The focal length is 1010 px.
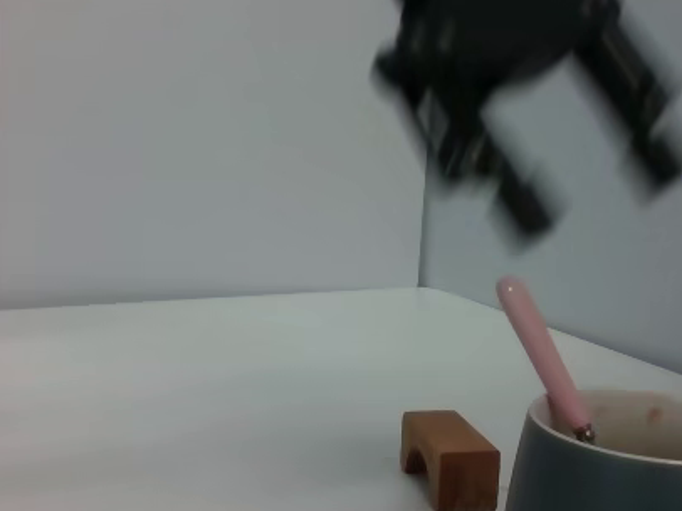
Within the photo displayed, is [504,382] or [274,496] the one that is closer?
[274,496]

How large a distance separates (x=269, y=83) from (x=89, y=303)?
0.25 metres

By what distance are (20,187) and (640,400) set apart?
0.62 metres

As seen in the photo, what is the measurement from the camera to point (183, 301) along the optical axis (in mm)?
889

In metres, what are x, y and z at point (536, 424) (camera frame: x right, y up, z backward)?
(0.061, -0.053, -0.318)

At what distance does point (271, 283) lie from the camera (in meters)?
0.95

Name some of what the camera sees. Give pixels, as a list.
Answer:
- pink spoon [543,360]

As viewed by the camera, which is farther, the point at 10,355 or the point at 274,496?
the point at 10,355

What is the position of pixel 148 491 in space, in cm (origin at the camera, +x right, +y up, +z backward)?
(-8.8, -10.9, -47.6)

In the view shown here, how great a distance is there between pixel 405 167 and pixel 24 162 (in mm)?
350

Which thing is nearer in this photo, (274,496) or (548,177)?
(274,496)

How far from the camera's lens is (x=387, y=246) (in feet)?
3.25

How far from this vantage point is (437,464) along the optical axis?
462mm

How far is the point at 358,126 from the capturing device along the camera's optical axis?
95.2cm

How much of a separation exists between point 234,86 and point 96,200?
0.15 m

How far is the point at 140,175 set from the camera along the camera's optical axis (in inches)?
34.59

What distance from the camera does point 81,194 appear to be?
2.830 feet

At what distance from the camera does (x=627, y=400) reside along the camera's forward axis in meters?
0.36
